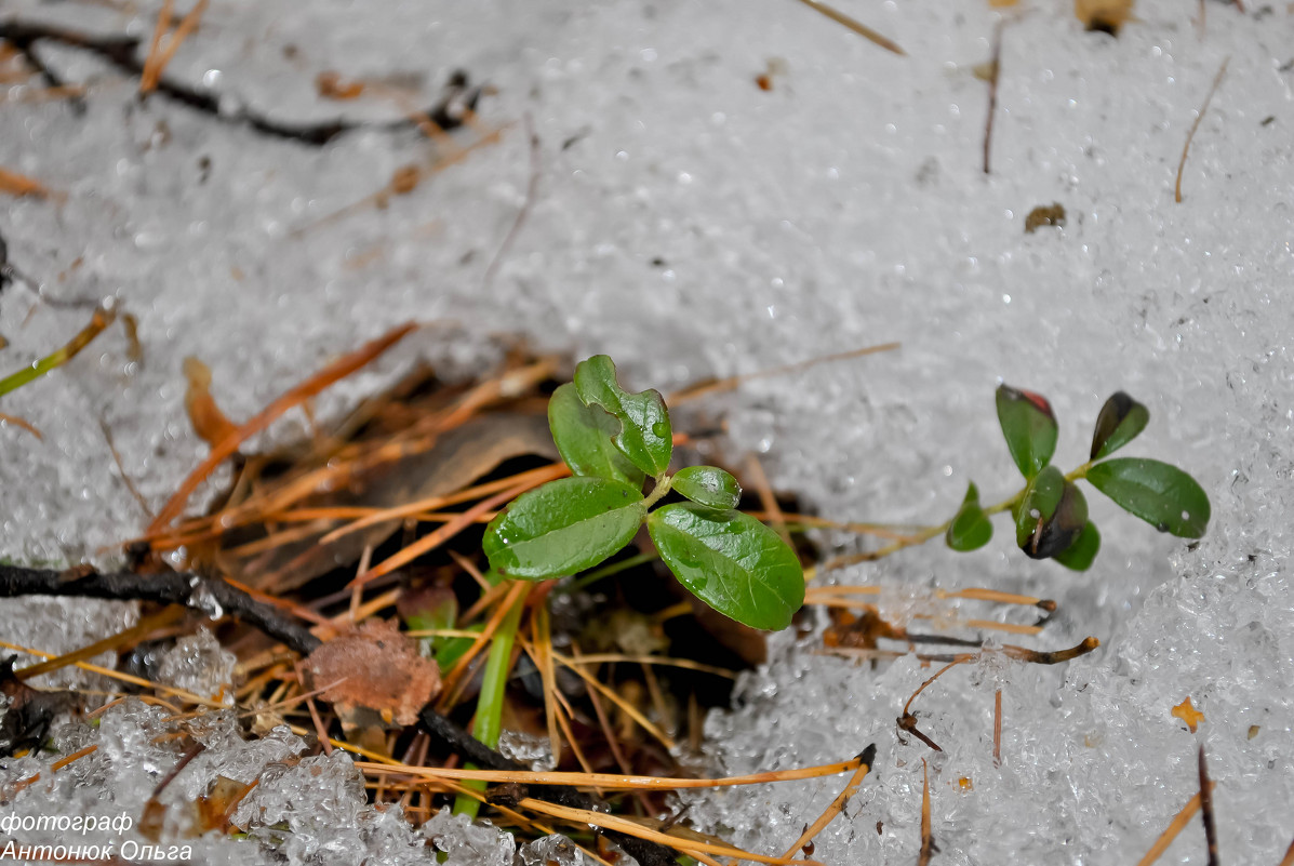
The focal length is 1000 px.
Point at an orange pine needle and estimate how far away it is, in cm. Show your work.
Location: (624, 781)
Edges: (356, 765), (865, 773)
Apparent size = sqrt((865 - 356)**2 + (773 - 765)**2) = 509 px
True size ~ 5.8 cm
Distance from the camera = focal length * true size / apparent size = 1000 * 5.8 / 509 = 11.4 cm
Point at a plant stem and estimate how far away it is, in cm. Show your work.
Location: (937, 531)
Edges: (818, 570), (1092, 464)
Apparent size = sqrt((1092 - 818)**2 + (570 - 464)**2) = 294 px
True size ~ 4.0 cm
Distance from the camera = focal length * true size / apparent size = 1000 * 4.0 / 294 = 13.6 cm
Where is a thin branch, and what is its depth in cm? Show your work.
Location: (524, 205)
Edges: (483, 291), (533, 122)
Apparent size = sqrt((533 - 483)**2 + (291 - 122)**2) = 176 px
True size ~ 2.8 cm
Distance from the camera = focal length * true size / apparent size = 1000 * 2.8 / 176 = 15.9 cm
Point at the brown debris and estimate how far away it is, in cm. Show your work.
Location: (375, 673)
Edges: (310, 655), (439, 689)
Apparent size = sqrt((439 - 310)**2 + (689 - 655)**2) = 133 px
True size ~ 1.6 cm
Distance from the camera = focal length * true size / apparent size = 1000 * 1.6 / 133 = 12.0 cm
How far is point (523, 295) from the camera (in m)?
0.156
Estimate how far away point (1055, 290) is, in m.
0.138
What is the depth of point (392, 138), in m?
0.162
